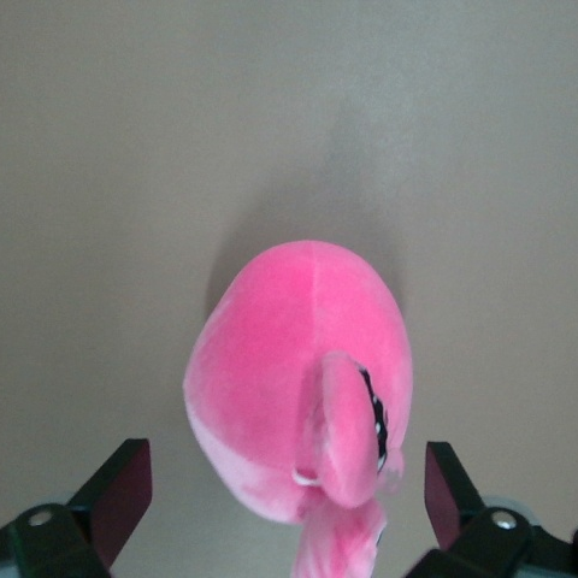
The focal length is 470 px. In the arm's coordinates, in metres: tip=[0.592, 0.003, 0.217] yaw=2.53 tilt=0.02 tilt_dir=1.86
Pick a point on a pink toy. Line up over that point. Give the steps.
Pink toy: pixel (298, 379)
Going straight down, the gripper lands at: (296, 412)
Gap right in the image ≈ 0.001 m
Gap up in the image ≈ 0.014 m
Image right, in the arm's axes = (cos(yaw), sin(yaw)) = (cos(2.53), sin(2.53)) = (-0.819, 0.574)
Image up, in the arm's axes = (-sin(yaw), cos(yaw)) = (-0.574, -0.819)
Move = gap right * image right + gap up * image up = 0.001 * (-0.819, 0.574) + 0.014 * (-0.574, -0.819) = (-0.009, -0.011) m
New position = tip + move = (0.592, 0.003) + (-0.009, -0.011) = (0.583, -0.008) m
Distance to move = sqrt((-0.009)^2 + (-0.011)^2) = 0.014 m
Lined up already (within 0.02 m)? 0.014 < 0.02, so yes
